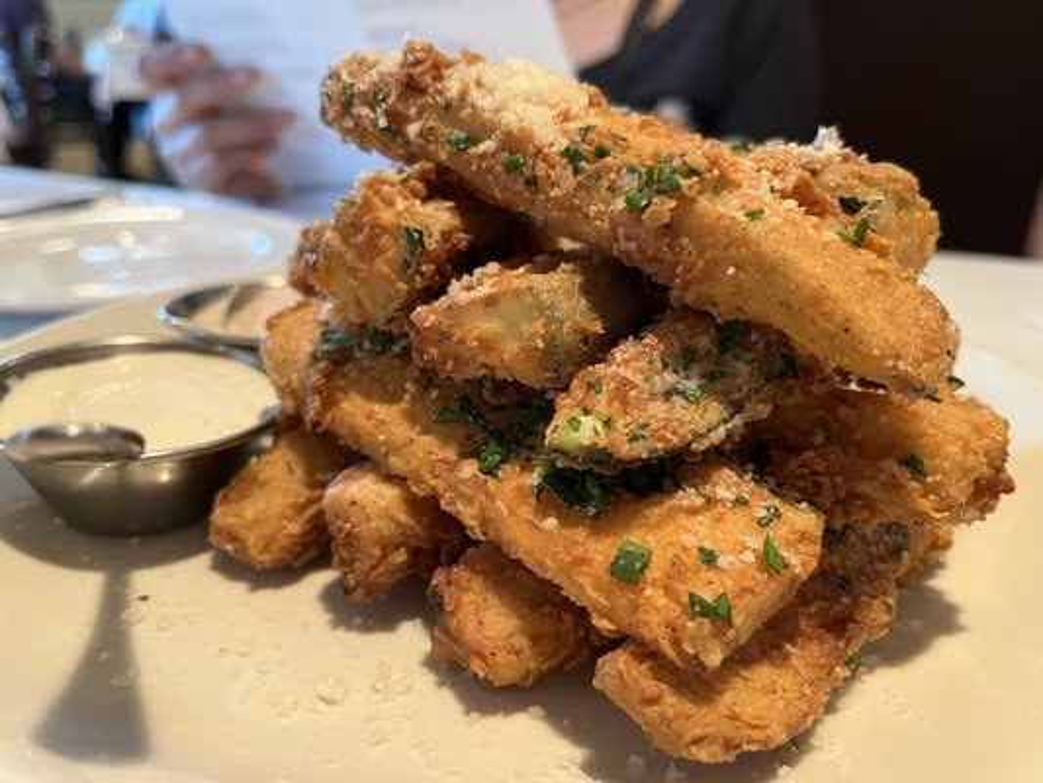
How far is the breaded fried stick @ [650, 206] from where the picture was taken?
283 millimeters
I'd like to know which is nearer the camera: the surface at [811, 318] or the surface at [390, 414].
the surface at [811, 318]
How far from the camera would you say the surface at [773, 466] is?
296 millimeters
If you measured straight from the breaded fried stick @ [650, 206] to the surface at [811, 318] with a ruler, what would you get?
35 millimeters
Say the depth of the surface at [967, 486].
290 millimeters
